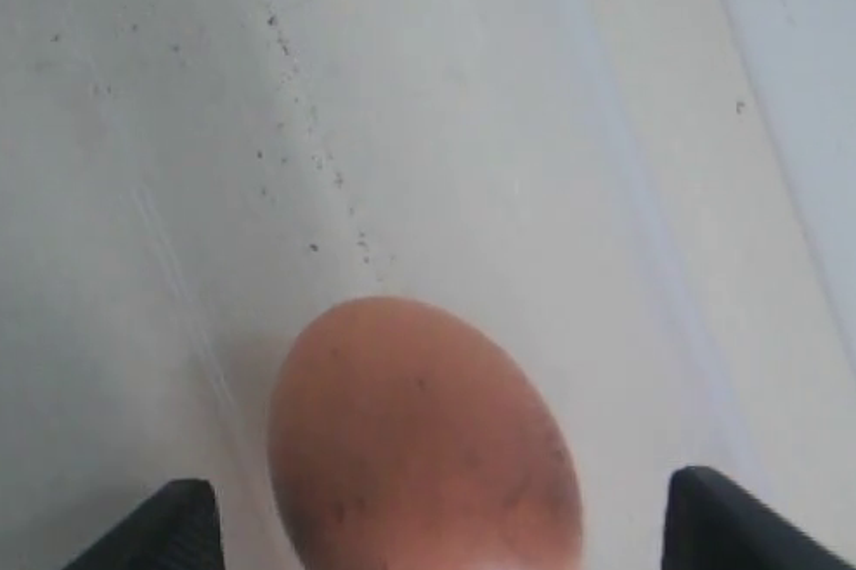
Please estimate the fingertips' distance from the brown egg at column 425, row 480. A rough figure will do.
Around 19 mm, I'd say.
